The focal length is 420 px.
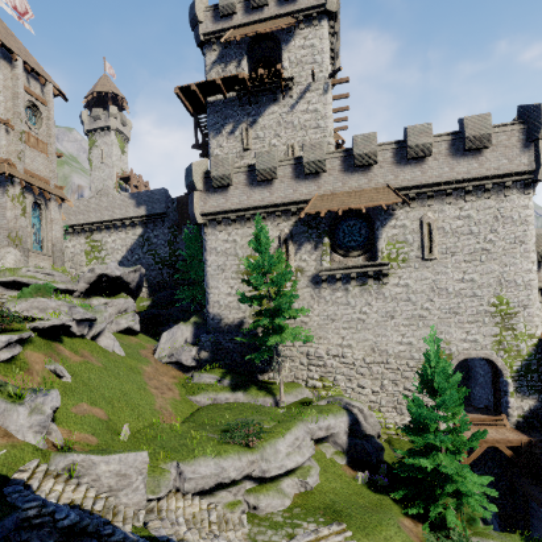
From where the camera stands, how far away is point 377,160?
27269 mm

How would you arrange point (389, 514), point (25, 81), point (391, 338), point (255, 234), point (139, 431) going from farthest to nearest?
point (25, 81)
point (391, 338)
point (255, 234)
point (139, 431)
point (389, 514)

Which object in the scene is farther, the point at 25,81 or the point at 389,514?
the point at 25,81

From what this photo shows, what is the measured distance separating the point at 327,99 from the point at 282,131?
393 cm

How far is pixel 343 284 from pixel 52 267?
20662mm

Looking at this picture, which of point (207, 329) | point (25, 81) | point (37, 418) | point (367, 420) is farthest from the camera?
point (25, 81)

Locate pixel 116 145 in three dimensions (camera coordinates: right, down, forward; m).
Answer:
(-26.47, -20.96, 73.09)

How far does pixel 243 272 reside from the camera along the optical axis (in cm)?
2843

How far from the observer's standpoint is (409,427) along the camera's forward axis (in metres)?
19.3

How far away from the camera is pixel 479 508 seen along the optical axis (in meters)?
16.5

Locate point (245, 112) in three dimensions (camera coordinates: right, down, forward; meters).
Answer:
(-2.19, -12.33, 35.72)

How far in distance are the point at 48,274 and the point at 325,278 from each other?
19.3 metres

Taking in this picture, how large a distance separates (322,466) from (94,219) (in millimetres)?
36909

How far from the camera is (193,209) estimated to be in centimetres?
2901

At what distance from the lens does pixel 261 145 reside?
35.2 meters

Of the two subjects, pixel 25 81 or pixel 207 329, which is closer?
pixel 207 329

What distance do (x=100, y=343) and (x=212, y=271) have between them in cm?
891

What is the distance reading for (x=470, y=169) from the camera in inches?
1049

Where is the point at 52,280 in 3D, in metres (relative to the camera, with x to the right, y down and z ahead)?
(-15.65, 0.66, 28.84)

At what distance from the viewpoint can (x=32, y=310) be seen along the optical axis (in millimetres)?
19075

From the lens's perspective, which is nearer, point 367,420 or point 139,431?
point 139,431

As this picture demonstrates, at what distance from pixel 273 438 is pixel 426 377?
710cm

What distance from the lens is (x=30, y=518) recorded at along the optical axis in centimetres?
829
